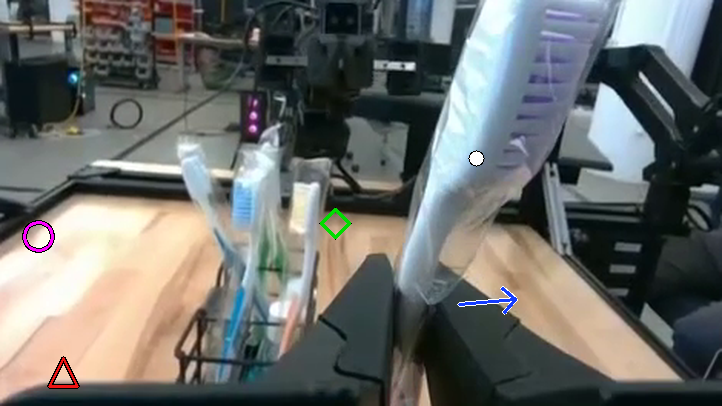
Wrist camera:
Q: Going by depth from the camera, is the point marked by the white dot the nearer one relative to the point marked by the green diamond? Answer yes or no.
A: yes
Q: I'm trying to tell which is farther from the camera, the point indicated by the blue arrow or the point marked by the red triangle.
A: the point indicated by the blue arrow
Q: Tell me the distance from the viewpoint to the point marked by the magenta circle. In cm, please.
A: about 62.8 cm
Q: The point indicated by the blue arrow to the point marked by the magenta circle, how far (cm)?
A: about 60.5 cm
